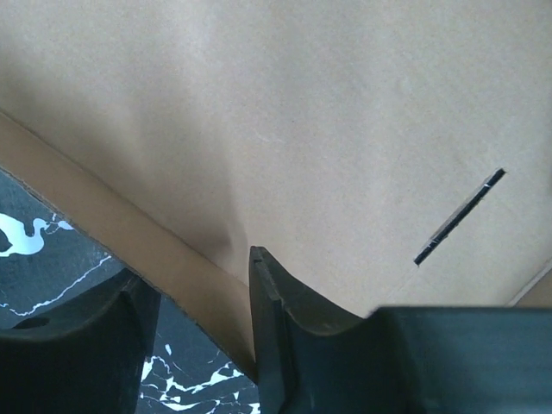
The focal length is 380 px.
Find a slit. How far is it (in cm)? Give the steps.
Pixel: (468, 206)
Edges: (414, 262), (502, 169)
Apparent span = sqrt((502 - 414)^2 + (262 - 169)^2) = 128 px
Actual span ≈ 6.1 cm
Distance = focal length * actual span / apparent span = 380 * 6.1 / 128 = 18.1 cm
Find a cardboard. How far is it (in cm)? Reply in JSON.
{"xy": [295, 127], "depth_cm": 15.8}
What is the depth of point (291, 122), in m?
0.157
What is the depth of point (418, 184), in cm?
17.6
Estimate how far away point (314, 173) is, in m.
0.166
